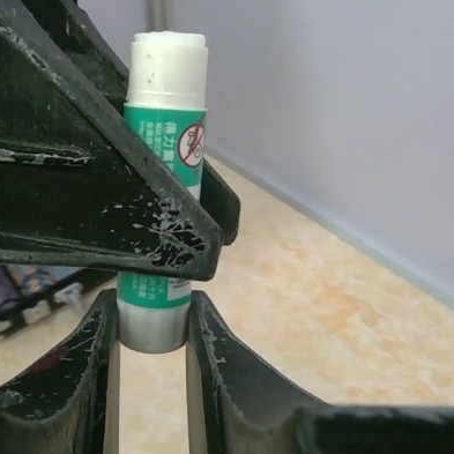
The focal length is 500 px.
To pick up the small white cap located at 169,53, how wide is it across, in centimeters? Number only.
1.7
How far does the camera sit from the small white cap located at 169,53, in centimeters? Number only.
10.7
